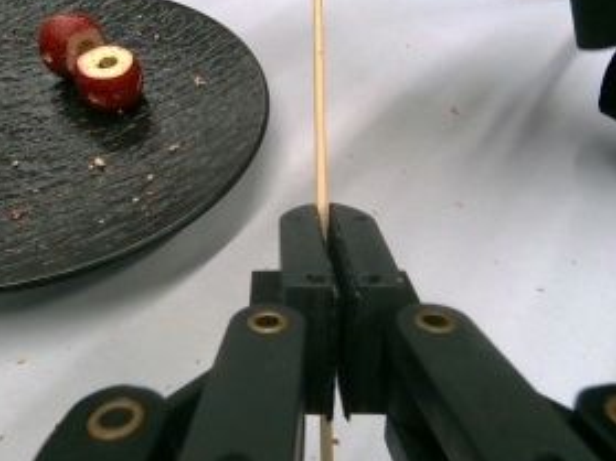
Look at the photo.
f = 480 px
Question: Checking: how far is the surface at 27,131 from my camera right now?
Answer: 20 cm

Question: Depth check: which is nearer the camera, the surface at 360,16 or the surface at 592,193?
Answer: the surface at 592,193

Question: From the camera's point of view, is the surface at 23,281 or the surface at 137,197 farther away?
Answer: the surface at 137,197

